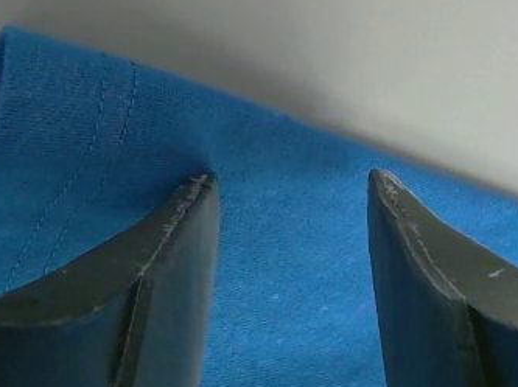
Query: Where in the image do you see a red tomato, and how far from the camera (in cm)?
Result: not visible
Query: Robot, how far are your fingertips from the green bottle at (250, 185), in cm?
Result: not in this picture
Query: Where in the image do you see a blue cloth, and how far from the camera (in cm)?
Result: (294, 278), 17.3 cm
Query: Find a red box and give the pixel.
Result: not in frame
